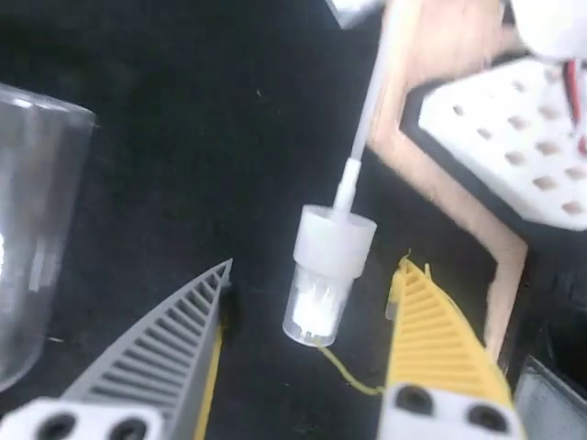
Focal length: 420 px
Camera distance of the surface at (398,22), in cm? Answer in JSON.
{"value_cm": 13.6}
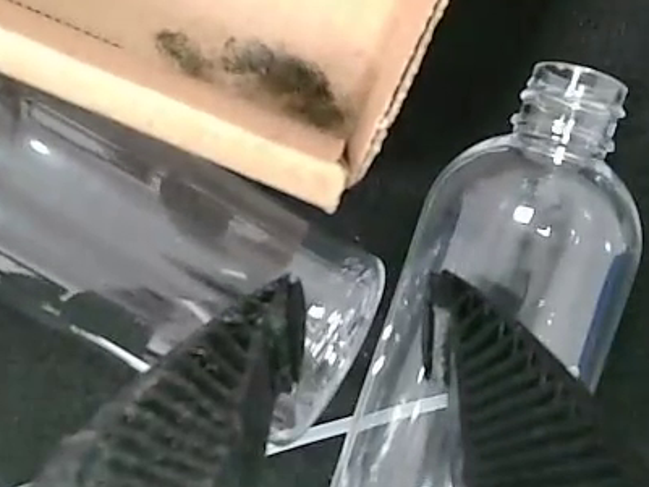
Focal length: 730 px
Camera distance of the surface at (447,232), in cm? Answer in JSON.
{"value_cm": 14.0}
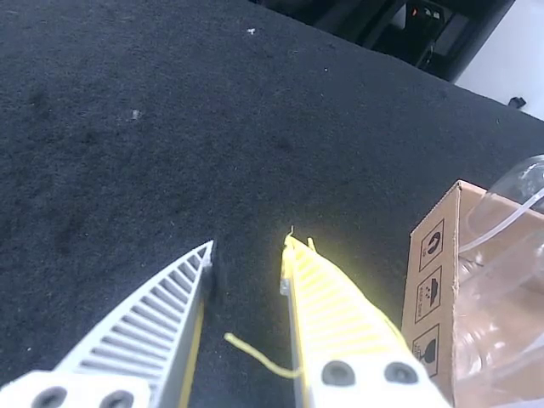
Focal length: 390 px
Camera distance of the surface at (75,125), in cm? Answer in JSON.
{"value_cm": 24.4}
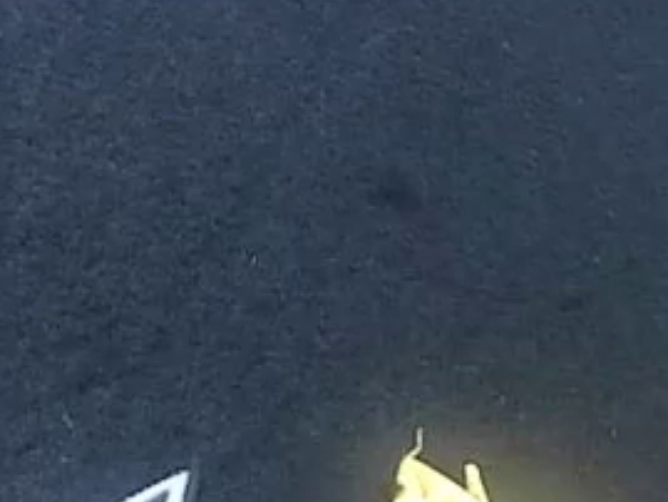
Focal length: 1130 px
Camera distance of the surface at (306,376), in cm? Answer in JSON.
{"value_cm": 23.4}
